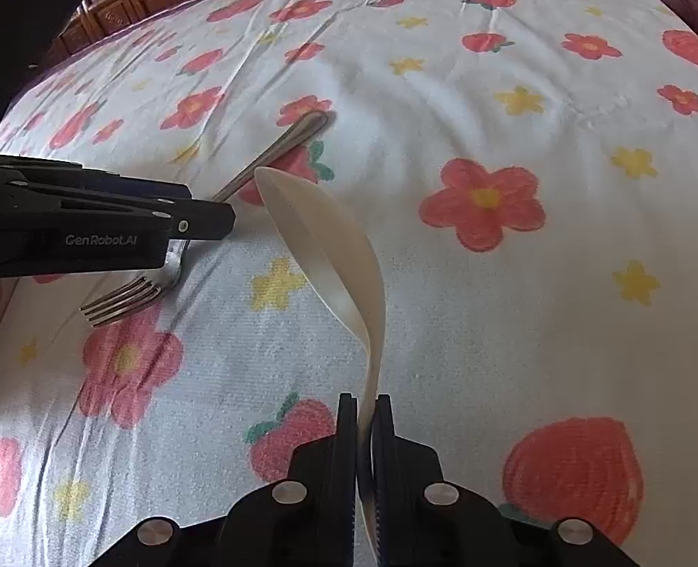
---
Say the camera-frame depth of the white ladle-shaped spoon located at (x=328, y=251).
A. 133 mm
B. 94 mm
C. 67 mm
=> A
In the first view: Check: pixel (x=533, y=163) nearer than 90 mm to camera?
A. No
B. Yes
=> A
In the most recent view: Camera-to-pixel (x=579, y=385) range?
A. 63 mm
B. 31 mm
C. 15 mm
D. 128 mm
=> D
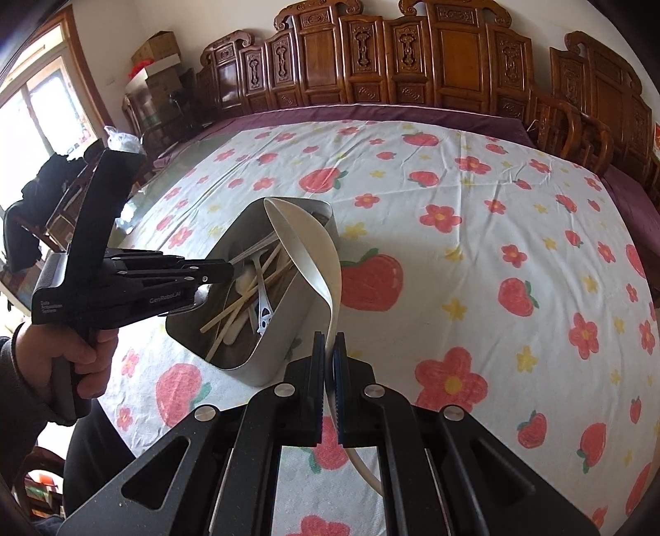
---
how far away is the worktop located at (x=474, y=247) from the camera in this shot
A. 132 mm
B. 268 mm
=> B
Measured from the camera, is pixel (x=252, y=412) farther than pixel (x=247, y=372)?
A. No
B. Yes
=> A
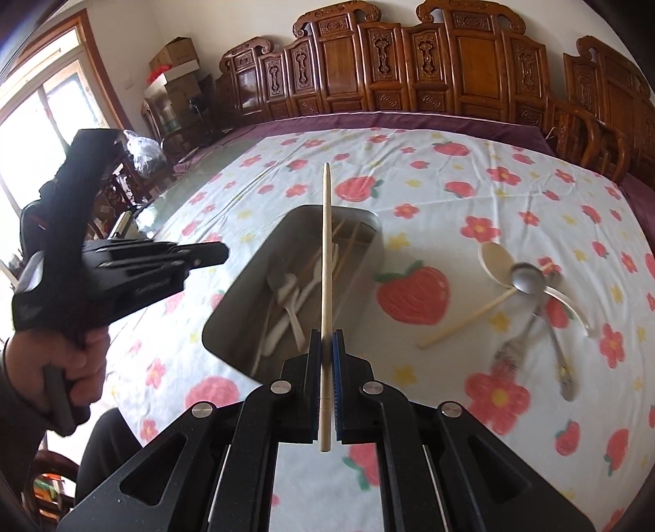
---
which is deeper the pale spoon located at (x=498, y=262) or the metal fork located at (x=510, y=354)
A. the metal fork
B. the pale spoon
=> B
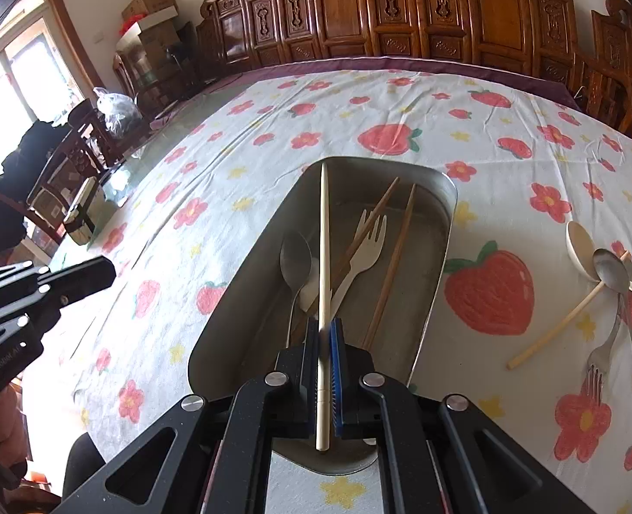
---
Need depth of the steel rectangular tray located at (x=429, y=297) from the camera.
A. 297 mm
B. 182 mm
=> B
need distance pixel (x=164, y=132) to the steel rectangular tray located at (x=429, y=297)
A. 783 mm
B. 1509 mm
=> A
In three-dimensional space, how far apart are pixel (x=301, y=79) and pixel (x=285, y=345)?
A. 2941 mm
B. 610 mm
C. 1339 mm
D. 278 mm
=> B
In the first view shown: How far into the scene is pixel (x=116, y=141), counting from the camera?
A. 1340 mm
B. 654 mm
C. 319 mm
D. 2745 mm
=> C
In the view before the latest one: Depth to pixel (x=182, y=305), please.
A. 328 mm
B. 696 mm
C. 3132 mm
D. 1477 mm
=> A
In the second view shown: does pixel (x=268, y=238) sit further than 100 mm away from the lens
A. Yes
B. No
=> A
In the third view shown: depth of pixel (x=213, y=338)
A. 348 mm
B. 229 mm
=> B
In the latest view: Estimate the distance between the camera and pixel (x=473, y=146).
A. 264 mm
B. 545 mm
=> A
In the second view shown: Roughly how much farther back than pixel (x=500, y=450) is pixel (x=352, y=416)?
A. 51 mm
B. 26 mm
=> B
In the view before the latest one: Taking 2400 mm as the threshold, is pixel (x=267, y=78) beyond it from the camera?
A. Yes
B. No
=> B
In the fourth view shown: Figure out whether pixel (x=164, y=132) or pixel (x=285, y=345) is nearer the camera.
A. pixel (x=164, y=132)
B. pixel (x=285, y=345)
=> B
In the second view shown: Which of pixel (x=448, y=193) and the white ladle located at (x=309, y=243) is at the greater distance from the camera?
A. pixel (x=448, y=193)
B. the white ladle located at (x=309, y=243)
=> A
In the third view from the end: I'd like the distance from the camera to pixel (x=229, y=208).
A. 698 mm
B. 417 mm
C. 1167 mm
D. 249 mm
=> B
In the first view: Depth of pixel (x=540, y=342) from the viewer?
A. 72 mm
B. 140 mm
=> B
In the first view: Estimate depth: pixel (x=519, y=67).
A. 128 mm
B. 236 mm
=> B
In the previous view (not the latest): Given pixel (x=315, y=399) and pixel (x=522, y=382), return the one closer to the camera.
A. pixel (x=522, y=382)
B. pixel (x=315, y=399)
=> B
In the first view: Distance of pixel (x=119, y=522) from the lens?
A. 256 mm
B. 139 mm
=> B
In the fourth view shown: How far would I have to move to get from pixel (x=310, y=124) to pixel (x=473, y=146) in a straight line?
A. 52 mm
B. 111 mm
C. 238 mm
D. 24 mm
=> C
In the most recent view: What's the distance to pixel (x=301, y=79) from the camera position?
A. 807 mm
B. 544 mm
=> B
